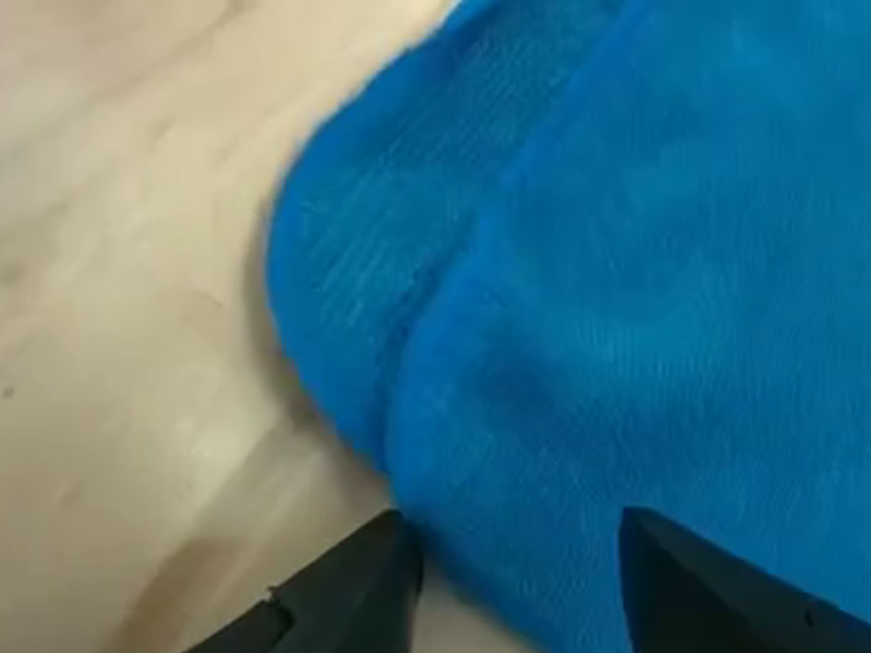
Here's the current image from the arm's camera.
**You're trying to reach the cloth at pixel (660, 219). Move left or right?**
Right

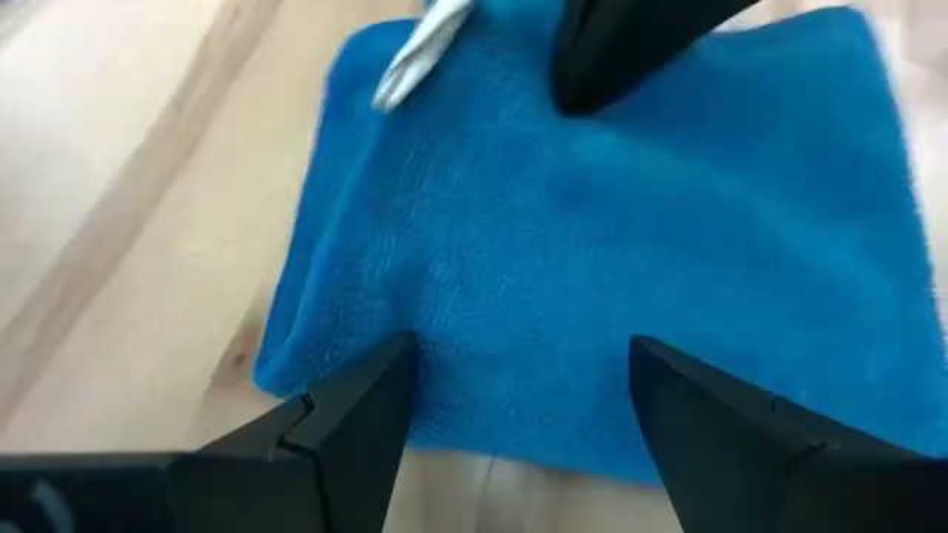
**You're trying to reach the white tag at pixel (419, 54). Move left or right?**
Left

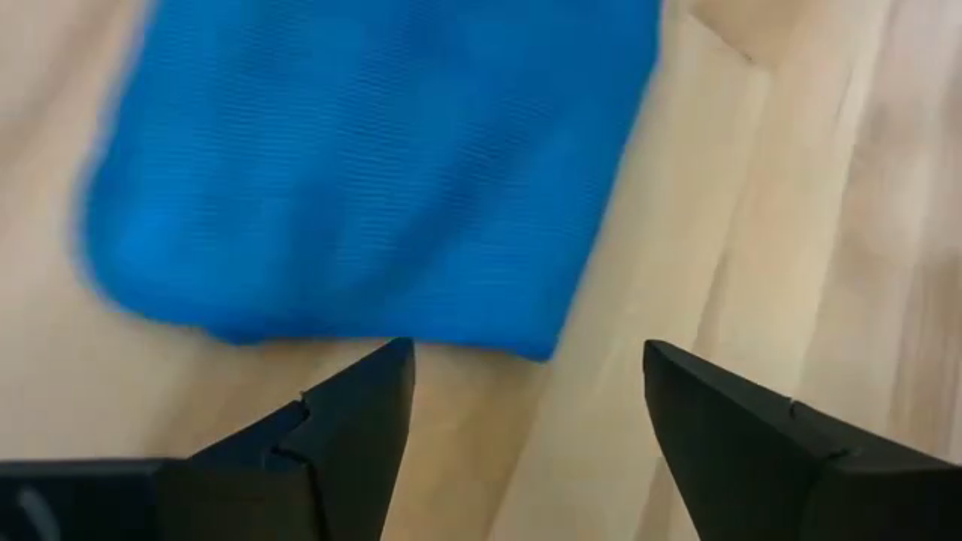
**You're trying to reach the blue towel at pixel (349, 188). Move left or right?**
Left

